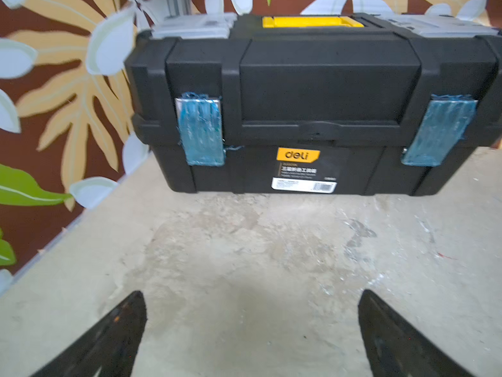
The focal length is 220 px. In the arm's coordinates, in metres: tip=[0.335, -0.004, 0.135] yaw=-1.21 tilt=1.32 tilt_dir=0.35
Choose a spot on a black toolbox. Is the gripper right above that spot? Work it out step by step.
Black toolbox: pixel (315, 107)
Where the gripper would land: (252, 370)
Offset right in the picture ≈ 0.063 m
Offset up in the picture ≈ 0.176 m
Picture right, in the arm's axes = (cos(yaw), sin(yaw)) = (cos(-1.21), sin(-1.21)) = (0.353, -0.936)
Picture up, in the arm's axes = (-sin(yaw), cos(yaw)) = (0.936, 0.353)
Move = offset right × picture right + offset up × picture up = 0.063 × (0.353, -0.936) + 0.176 × (0.936, 0.353) = (0.187, 0.003) m
Goal = tip + move = (0.335, -0.004) + (0.187, 0.003) = (0.522, -0.001) m
Distance to move = √(0.187² + 0.003²) = 0.187 m
Lined up (within 0.02 m)? 0.187 ≥ 0.02, so no
